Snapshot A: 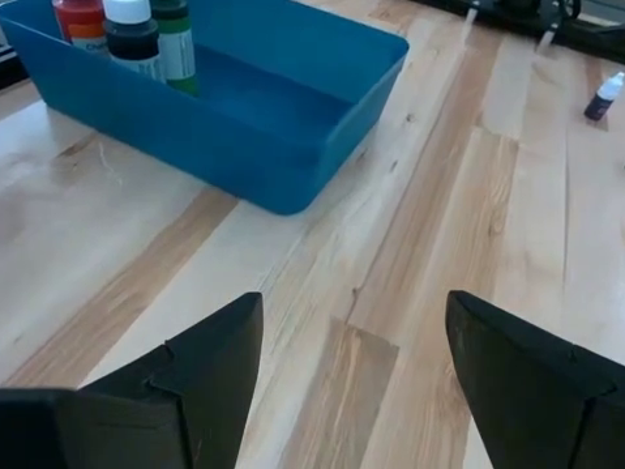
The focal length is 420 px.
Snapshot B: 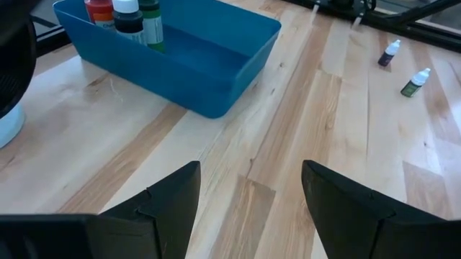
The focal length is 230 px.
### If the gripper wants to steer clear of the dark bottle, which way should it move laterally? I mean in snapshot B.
right

